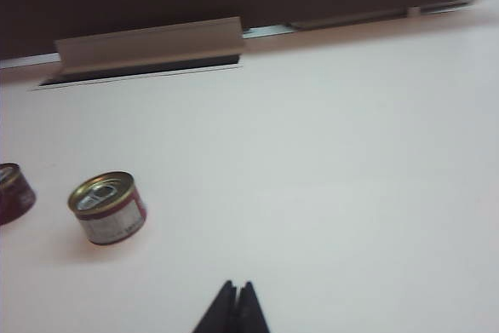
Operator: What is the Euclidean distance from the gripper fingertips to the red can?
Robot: 36.5 cm.
